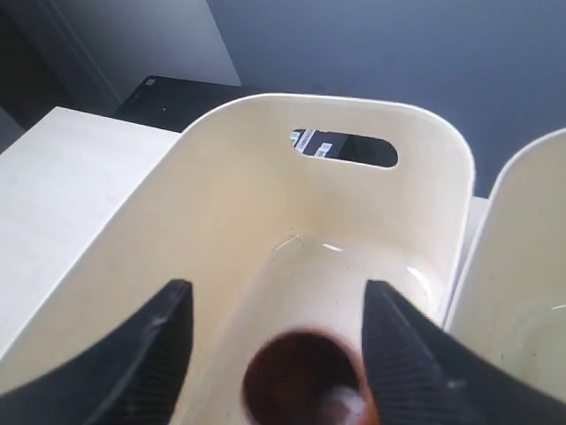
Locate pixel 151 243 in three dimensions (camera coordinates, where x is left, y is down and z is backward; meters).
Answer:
(0.079, 0.030, -0.267)

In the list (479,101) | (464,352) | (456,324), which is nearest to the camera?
(464,352)

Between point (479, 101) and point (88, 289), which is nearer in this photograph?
point (88, 289)

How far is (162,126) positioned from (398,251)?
711 mm

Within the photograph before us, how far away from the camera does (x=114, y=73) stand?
4.273ft

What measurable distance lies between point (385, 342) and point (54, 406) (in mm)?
67

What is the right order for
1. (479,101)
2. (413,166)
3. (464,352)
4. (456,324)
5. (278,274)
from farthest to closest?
(479,101) > (278,274) > (413,166) > (456,324) > (464,352)

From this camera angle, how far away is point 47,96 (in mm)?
1496

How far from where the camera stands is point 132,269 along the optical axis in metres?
0.257

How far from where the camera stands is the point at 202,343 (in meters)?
0.324

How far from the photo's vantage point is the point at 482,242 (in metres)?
0.177

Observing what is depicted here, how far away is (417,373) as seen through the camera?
8.1cm

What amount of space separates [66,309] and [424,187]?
209mm

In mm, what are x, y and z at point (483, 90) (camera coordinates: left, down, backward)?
(-297, -153, -648)

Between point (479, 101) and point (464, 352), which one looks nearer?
point (464, 352)

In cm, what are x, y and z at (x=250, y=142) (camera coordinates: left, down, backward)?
(2.2, -3.6, -30.5)

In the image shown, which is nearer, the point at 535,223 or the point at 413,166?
the point at 535,223

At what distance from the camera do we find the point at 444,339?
0.087 m

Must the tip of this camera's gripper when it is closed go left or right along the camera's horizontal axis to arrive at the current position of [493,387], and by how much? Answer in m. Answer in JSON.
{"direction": "right", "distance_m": 0.034}

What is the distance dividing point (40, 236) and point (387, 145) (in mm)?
383

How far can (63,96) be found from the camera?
5.052 feet

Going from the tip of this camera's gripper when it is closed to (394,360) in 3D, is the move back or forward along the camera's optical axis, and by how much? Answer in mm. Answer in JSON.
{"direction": "back", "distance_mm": 26}

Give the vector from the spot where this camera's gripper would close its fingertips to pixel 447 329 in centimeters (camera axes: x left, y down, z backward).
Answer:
(-6.0, 1.6, -3.6)

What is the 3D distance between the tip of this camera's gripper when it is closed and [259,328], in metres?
0.221

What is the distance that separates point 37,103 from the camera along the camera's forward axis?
147.8 centimetres

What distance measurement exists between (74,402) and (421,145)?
0.708 feet

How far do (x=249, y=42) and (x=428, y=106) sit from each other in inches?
14.03
